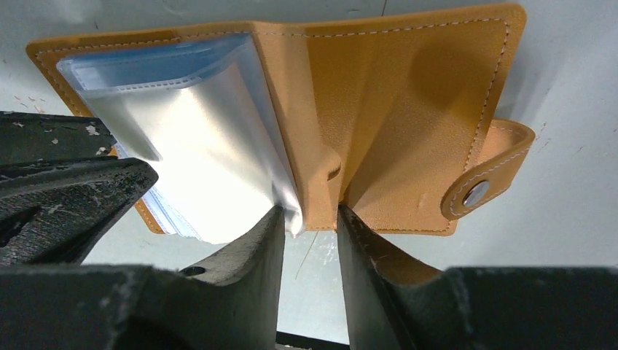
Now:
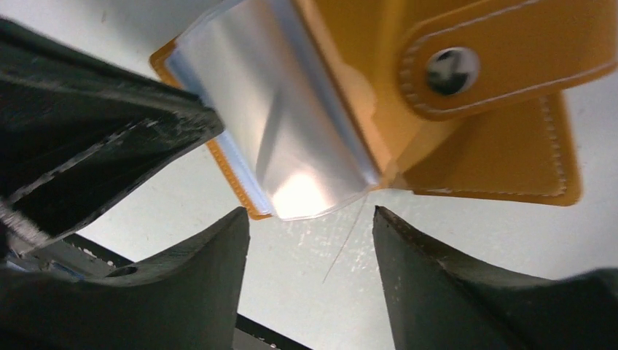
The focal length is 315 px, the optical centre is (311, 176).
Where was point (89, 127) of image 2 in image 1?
moved
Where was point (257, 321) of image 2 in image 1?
hidden
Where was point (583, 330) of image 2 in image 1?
on the gripper
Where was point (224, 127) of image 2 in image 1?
moved
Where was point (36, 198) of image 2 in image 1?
moved
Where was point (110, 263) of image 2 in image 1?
hidden
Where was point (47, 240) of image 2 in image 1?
moved
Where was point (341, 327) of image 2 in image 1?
[319, 311]
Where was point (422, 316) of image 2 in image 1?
on the gripper
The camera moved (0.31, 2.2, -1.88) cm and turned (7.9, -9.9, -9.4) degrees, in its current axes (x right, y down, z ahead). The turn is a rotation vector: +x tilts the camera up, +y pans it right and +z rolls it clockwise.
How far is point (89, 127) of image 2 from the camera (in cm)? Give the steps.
Match in image 1: it moved, so can't triangulate
Estimated depth ≈ 11.1 cm
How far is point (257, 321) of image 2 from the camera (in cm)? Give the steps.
Match in image 1: hidden, so can't triangulate
Estimated depth ≈ 27.2 cm
